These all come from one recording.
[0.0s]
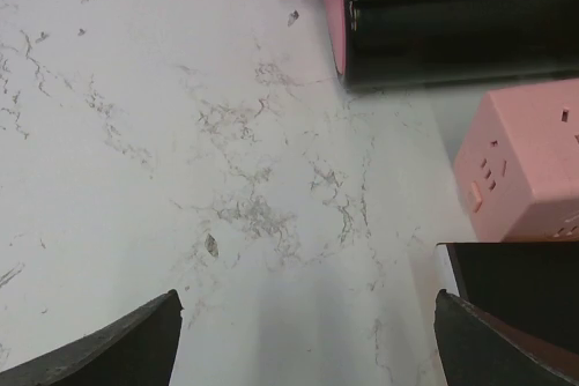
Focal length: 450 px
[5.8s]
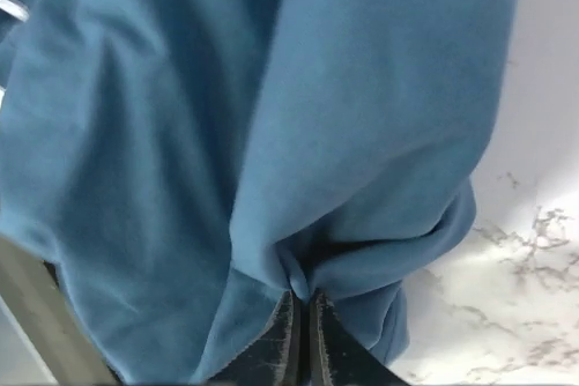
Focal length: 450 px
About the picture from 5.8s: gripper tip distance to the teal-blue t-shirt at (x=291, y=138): 63 mm
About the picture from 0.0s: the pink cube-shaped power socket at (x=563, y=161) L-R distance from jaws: 102 mm to the right
